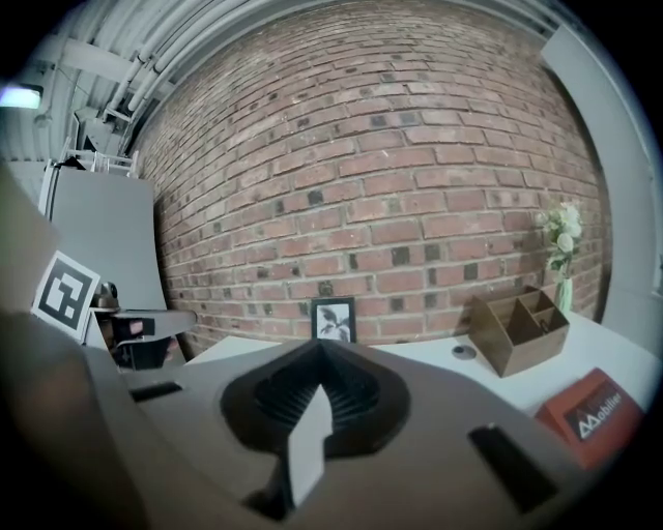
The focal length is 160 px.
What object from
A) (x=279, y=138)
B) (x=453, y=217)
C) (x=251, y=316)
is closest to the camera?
(x=453, y=217)

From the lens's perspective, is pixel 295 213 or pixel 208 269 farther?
pixel 208 269

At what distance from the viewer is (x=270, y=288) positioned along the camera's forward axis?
0.44m

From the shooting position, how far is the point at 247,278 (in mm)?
459

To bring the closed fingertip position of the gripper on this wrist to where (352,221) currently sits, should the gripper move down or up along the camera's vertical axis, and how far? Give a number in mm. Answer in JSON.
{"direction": "up", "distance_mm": 156}

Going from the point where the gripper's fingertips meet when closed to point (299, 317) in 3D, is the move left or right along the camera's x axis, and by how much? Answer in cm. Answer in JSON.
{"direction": "left", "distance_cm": 6.2}

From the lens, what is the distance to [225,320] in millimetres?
516

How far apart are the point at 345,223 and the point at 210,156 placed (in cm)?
57.6

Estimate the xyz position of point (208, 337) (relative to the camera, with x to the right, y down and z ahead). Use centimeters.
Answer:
(-51.6, 32.9, 56.8)

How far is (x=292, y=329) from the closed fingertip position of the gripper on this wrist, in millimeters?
372

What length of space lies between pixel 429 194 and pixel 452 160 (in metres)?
0.11

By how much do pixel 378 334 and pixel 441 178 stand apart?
0.42m

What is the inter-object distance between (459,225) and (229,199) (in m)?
0.65

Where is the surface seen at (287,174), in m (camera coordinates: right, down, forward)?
(-0.099, -0.244, 0.383)

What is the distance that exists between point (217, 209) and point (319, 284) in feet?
1.42

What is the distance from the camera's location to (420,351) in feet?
1.03

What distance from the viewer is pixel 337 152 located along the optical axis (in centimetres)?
34.3

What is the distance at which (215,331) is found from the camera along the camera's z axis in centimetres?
54.3

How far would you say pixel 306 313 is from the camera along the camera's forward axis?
42.1 cm

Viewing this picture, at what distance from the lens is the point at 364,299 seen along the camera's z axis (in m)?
0.38

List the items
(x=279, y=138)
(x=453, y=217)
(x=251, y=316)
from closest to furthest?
(x=453, y=217)
(x=279, y=138)
(x=251, y=316)

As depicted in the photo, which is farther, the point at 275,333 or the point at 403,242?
the point at 275,333

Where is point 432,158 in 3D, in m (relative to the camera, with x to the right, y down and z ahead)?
(0.258, -0.253, 0.288)

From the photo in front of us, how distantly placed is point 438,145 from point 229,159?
62.1 cm

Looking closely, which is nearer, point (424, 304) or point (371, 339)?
point (424, 304)

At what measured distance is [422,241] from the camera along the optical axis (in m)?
0.32

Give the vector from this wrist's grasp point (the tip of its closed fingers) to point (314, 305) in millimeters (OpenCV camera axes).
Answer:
(-19, 53, 286)
